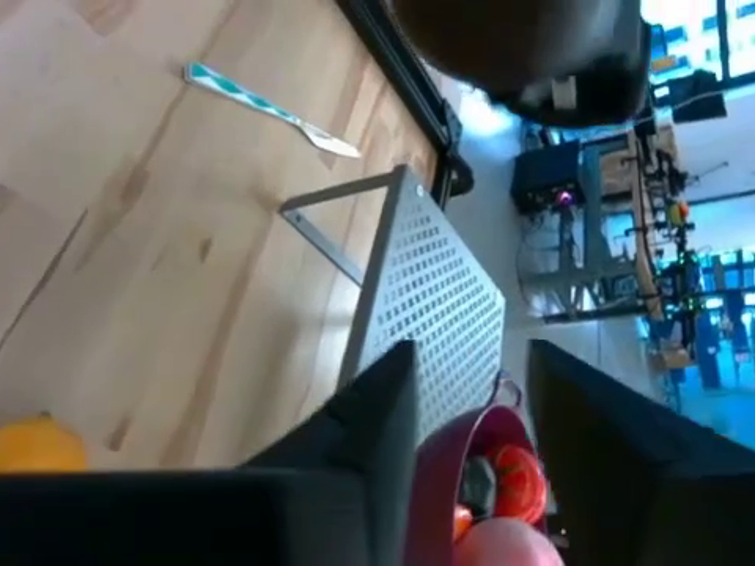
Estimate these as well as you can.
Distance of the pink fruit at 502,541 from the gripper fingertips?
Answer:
around 0.210 metres
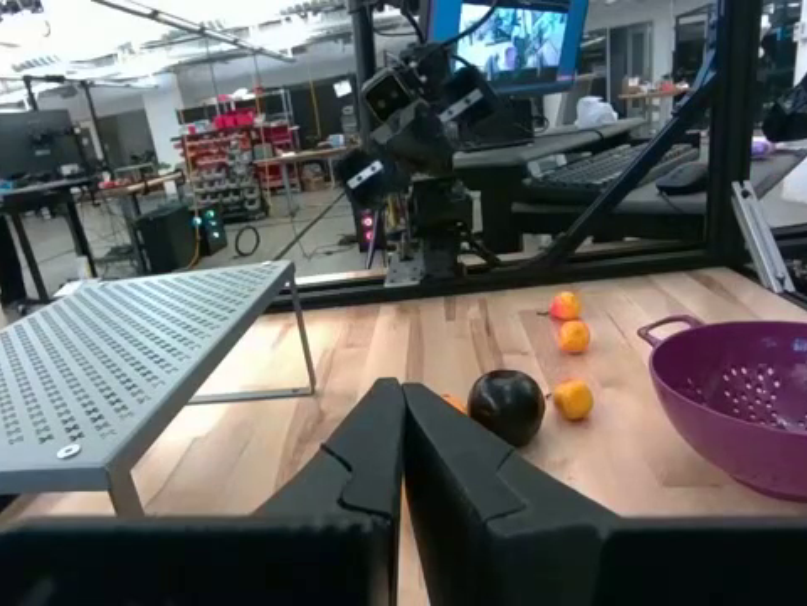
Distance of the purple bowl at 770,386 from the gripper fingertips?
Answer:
around 0.394 metres
